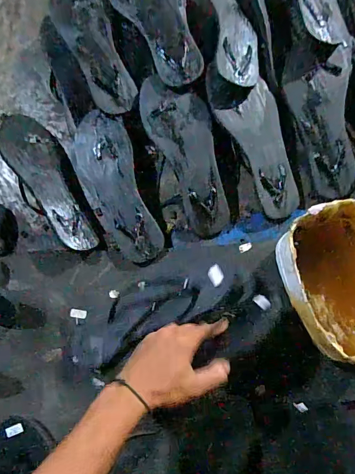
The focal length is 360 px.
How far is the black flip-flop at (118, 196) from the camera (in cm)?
56.4
